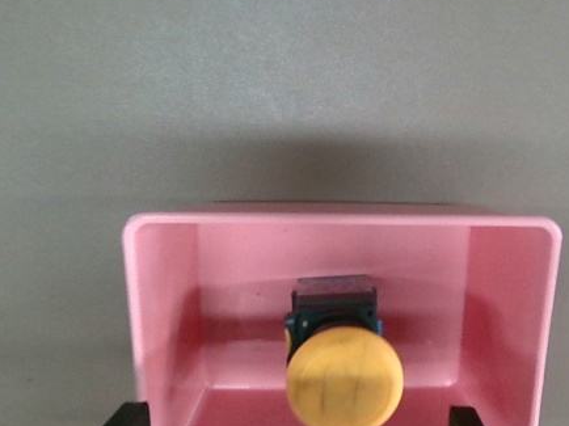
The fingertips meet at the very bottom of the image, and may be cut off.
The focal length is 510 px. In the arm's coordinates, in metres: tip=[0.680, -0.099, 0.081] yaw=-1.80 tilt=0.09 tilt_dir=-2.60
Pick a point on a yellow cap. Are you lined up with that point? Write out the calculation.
Yellow cap: pixel (344, 372)
Going straight down, the gripper lands at: (304, 415)
Error right in the picture ≈ 0.013 m
Error up in the picture ≈ 0.014 m
Picture right, in the arm's axes = (cos(yaw), sin(yaw)) = (cos(-1.80), sin(-1.80)) = (-0.227, -0.974)
Picture up, in the arm's axes = (-sin(yaw), cos(yaw)) = (0.974, -0.227)
Move = error right · picture right + error up · picture up = 0.013 · (-0.227, -0.974) + 0.014 · (0.974, -0.227) = (0.011, -0.016) m
New position = tip + move = (0.680, -0.099) + (0.011, -0.016) = (0.691, -0.115) m
Distance to move = √(0.011² + (-0.016)²) = 0.019 m
Lined up (within 0.02 m)? 0.019 < 0.02, so yes
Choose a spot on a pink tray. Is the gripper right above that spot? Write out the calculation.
Pink tray: pixel (467, 281)
Going straight down, the gripper lands at: (304, 415)
Error right in the picture ≈ 0.079 m
Error up in the picture ≈ 0.022 m
Picture right, in the arm's axes = (cos(yaw), sin(yaw)) = (cos(-1.80), sin(-1.80)) = (-0.227, -0.974)
Picture up, in the arm's axes = (-sin(yaw), cos(yaw)) = (0.974, -0.227)
Move = error right · picture right + error up · picture up = 0.079 · (-0.227, -0.974) + 0.022 · (0.974, -0.227) = (0.003, -0.082) m
New position = tip + move = (0.680, -0.099) + (0.003, -0.082) = (0.683, -0.181) m
Distance to move = √(0.003² + (-0.082)²) = 0.082 m
Lined up (within 0.02 m)? 0.082 ≥ 0.02, so no
